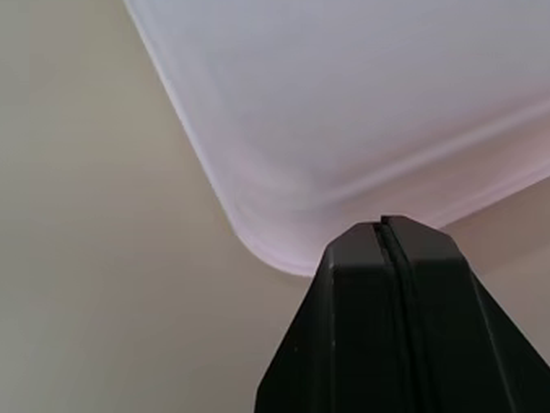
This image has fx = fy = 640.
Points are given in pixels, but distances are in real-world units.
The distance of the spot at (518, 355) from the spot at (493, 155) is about 5.0 cm.
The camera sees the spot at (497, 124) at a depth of 10.1 cm.
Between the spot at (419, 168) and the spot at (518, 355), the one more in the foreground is the spot at (518, 355).
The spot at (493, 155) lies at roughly 10.7 cm from the camera.
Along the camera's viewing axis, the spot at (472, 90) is 10.3 cm out.
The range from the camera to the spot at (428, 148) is 10.0 cm.
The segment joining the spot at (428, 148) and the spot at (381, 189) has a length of 1.0 cm.
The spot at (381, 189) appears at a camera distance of 10.0 cm.
